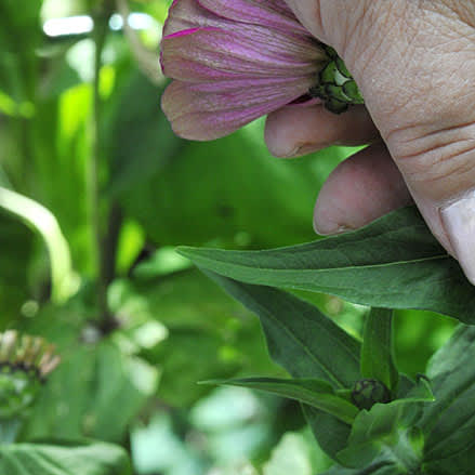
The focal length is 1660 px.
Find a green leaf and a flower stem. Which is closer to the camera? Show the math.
Green leaf: pixel (364, 269), depth ≈ 33.3 cm
Flower stem: pixel (96, 168), depth ≈ 51.7 cm
Depths: 33.3 < 51.7
Answer: green leaf
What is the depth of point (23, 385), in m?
0.45
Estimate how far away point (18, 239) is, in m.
0.61
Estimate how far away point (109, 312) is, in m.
0.54
